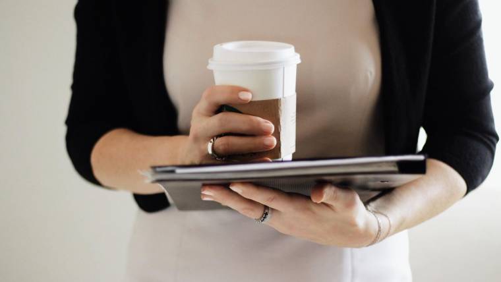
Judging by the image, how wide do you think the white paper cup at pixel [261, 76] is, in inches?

3.4

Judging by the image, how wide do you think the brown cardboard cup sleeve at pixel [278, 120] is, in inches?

2.8

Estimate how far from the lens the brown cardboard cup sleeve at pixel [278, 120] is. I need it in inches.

27.4

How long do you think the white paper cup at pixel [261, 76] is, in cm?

12.7

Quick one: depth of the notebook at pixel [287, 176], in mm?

581

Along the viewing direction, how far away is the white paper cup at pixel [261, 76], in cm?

67.8

